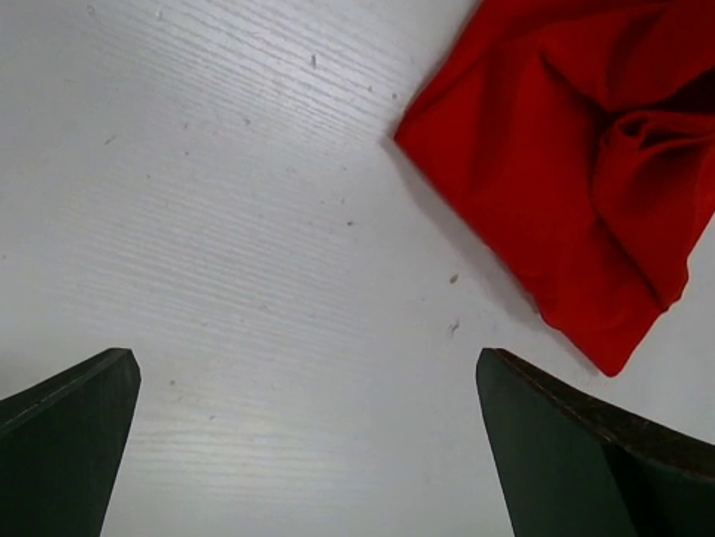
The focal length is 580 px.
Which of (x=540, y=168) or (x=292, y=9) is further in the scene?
(x=540, y=168)

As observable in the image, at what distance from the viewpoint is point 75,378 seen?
0.378 feet

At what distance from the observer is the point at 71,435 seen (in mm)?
109

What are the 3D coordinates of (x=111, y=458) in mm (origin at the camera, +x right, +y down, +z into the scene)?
(-57, 44, 129)

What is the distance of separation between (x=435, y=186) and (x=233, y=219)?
100 mm

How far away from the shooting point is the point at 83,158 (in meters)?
0.212

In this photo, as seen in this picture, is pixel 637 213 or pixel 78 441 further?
pixel 637 213

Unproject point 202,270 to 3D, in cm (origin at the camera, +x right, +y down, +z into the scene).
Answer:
(-6.5, 0.1, 24.1)

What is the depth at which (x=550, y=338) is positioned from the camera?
0.353m

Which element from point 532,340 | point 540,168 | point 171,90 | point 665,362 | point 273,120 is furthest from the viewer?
point 665,362

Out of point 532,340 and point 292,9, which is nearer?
point 292,9

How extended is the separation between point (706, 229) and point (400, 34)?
27.7 centimetres

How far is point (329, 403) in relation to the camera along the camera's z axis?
0.282m

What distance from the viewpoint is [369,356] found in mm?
290

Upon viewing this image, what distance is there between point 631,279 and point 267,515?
9.61 inches

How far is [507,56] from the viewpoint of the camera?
27.7 cm

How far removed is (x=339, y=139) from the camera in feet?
0.862

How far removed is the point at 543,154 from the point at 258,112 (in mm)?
147

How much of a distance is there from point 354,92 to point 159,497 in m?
0.201

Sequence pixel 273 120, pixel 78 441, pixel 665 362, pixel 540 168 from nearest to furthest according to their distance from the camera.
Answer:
1. pixel 78 441
2. pixel 273 120
3. pixel 540 168
4. pixel 665 362

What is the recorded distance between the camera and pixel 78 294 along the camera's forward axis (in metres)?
0.218

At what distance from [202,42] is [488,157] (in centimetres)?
14.3

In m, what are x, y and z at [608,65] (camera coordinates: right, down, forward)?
(0.122, -0.099, 0.291)
